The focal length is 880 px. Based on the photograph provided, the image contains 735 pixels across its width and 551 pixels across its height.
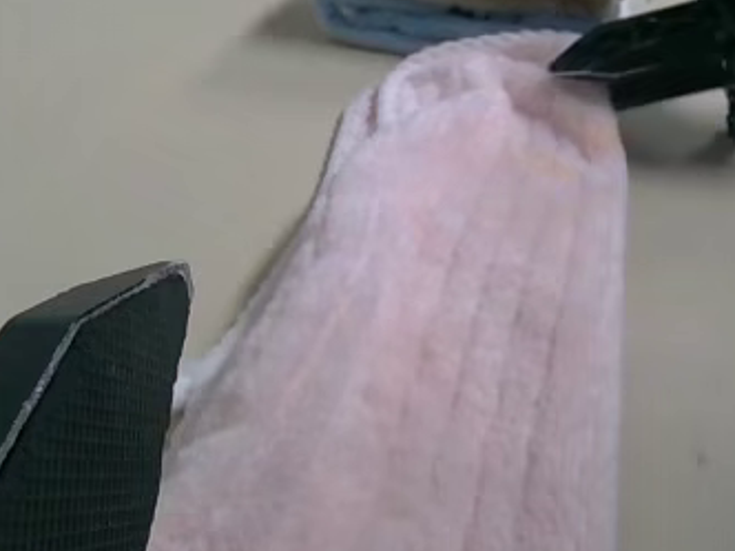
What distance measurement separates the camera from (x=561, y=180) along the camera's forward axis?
0.34 metres

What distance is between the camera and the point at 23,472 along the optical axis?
0.216 feet

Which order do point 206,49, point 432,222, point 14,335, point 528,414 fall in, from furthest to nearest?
point 206,49
point 432,222
point 528,414
point 14,335

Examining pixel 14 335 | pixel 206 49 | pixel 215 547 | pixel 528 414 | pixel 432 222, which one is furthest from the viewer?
pixel 206 49

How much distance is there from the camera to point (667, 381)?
256 mm

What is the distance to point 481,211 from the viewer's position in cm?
31.7

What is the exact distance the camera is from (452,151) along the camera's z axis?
0.34 meters

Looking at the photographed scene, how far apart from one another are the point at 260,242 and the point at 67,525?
24.2cm

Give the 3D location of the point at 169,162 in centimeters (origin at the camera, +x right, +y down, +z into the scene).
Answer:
(-8.0, -4.6, 35.7)

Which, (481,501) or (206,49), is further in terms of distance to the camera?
(206,49)

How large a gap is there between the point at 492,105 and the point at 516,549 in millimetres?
222

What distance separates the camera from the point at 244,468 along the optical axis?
202 mm

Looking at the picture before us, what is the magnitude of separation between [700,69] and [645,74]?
23 mm

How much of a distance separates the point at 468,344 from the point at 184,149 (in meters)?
0.17

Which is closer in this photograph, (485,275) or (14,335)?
(14,335)

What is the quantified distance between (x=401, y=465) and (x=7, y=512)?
160 mm

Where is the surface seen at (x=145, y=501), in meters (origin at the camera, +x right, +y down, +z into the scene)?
(-0.022, 0.022, 0.090)

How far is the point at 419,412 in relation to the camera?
0.23 meters

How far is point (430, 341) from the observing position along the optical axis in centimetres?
25.7

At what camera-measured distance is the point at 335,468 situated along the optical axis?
0.21 meters

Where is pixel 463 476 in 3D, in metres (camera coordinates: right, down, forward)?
(0.024, 0.050, 0.218)

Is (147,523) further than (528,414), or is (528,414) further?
(528,414)

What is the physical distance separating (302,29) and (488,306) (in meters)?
0.27
